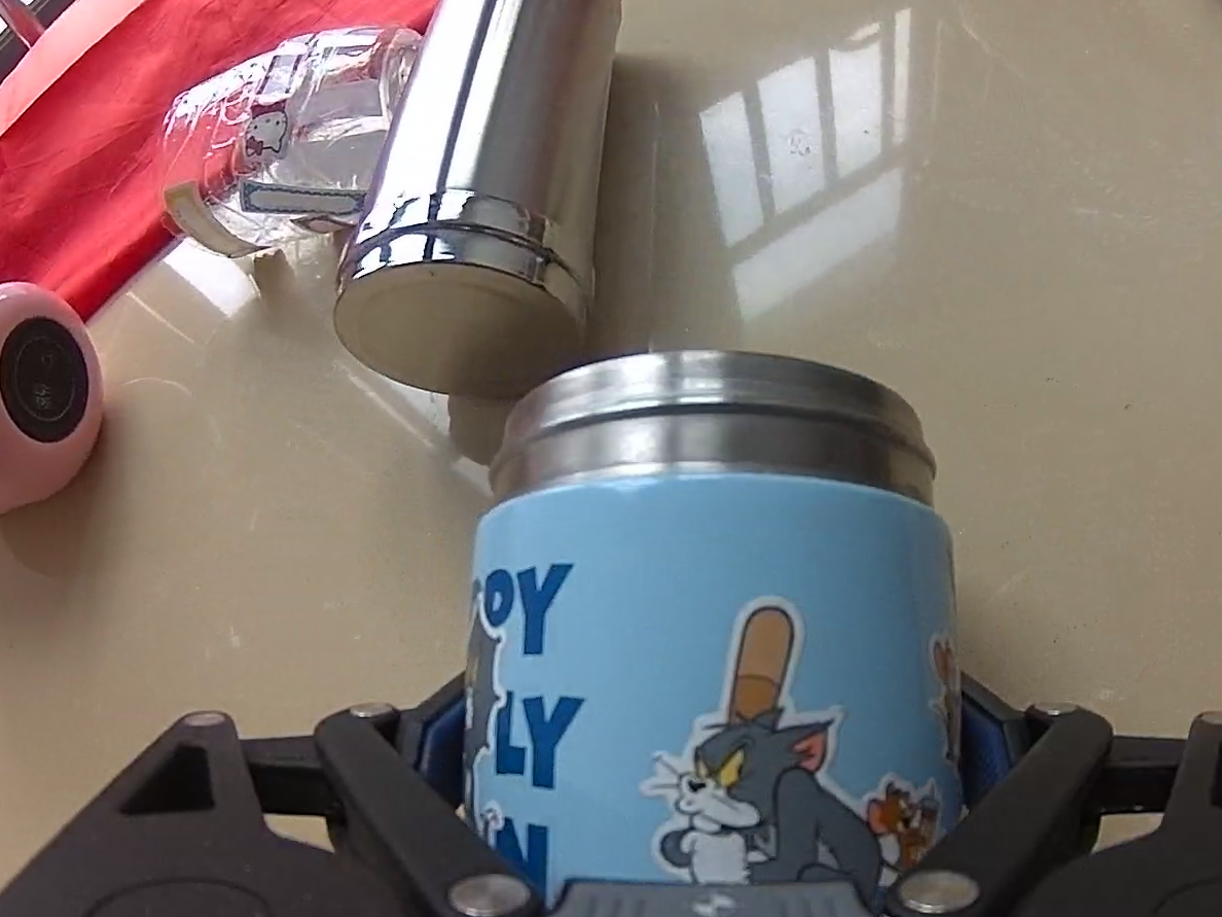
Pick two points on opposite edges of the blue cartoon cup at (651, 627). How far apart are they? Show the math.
Physical size ~ 6.6 cm
Endpoints: (471, 628), (952, 626)
Size in pixels = sqrt((952 - 471)**2 + (628 - 626)**2) = 481 px
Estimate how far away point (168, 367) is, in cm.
22.8
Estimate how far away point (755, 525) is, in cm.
9.1
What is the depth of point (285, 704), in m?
0.18
